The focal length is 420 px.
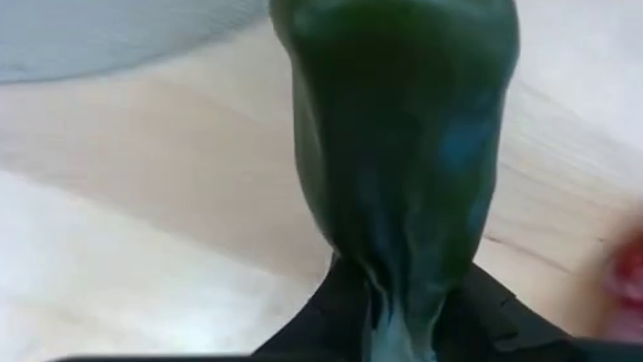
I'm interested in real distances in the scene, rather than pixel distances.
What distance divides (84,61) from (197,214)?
5.4cm

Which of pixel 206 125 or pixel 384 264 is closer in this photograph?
pixel 384 264

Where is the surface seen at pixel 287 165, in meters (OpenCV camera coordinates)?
(-0.010, -0.005, 0.133)

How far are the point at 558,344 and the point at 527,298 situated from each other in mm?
126

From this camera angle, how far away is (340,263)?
9.2 cm

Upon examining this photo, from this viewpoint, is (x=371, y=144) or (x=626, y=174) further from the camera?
(x=626, y=174)

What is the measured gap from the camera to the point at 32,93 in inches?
4.95

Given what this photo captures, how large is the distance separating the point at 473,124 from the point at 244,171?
0.253ft

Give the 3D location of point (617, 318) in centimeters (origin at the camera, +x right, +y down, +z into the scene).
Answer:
(11.1, 5.2, 14.6)

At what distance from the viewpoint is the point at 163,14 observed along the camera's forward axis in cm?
11.5

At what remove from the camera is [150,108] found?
127mm

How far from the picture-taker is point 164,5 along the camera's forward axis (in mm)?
114

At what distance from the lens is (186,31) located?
11.7cm

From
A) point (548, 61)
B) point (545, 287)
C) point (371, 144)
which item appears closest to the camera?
point (371, 144)

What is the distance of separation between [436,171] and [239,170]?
7.1 centimetres

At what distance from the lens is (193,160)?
133 mm

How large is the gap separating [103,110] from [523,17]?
0.123 metres

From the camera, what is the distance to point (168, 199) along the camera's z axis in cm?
13.8

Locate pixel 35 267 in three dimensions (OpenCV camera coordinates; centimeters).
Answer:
(-9.9, 3.0, 15.0)

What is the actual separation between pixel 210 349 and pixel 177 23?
0.118 metres

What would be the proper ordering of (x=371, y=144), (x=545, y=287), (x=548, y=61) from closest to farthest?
(x=371, y=144) → (x=548, y=61) → (x=545, y=287)

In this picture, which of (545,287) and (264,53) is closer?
(264,53)

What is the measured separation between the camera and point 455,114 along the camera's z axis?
0.254 feet
